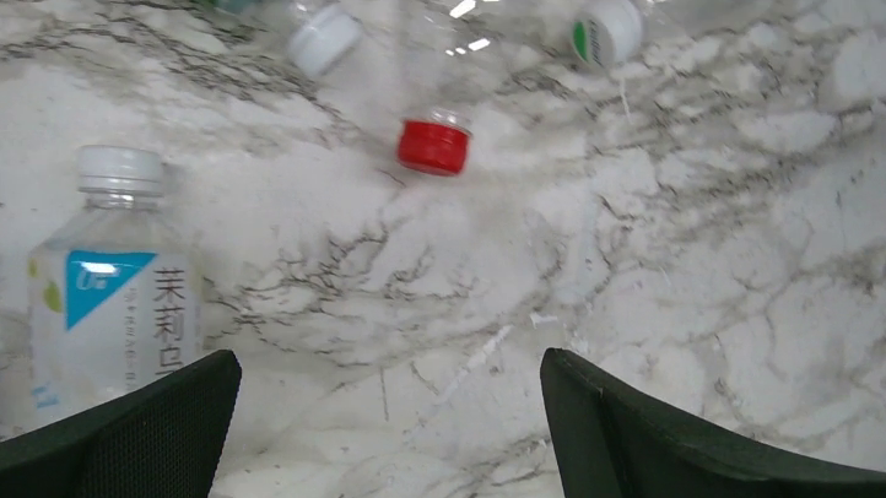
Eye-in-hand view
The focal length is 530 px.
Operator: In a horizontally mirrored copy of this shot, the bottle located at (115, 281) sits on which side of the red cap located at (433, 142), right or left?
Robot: Right
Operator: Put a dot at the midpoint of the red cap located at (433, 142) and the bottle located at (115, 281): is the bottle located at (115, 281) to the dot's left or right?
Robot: Left
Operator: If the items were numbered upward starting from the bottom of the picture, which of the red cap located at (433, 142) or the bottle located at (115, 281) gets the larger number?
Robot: The red cap
